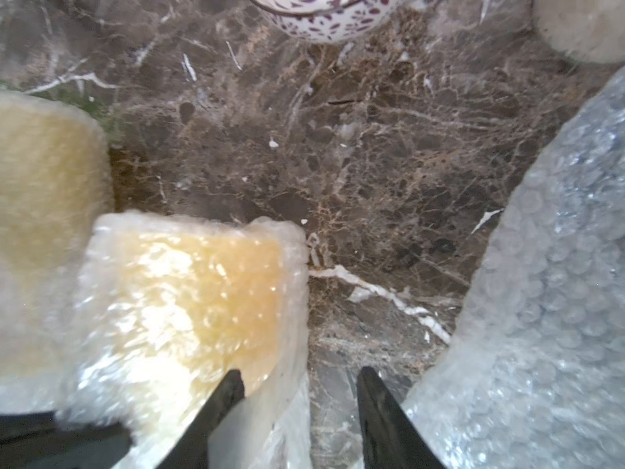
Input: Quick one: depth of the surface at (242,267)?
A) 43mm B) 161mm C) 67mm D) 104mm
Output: D
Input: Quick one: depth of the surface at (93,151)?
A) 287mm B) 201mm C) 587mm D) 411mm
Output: B
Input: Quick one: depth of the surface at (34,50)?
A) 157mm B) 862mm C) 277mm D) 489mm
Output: C
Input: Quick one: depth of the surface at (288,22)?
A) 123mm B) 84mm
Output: A
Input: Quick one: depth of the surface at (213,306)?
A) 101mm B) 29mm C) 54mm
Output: A
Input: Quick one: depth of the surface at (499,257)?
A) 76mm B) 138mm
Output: B
